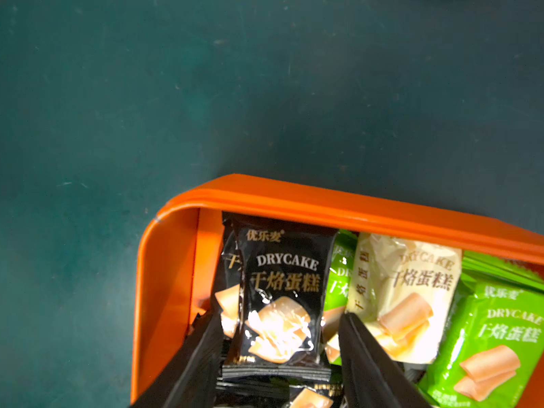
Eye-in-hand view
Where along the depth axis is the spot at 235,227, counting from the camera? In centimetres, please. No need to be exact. approximately 11 cm
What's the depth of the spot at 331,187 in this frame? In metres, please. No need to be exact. approximately 0.13 m
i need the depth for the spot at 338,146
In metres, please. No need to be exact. approximately 0.13 m
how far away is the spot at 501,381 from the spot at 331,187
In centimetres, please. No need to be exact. approximately 12 cm
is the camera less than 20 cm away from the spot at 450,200 yes
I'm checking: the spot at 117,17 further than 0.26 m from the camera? no
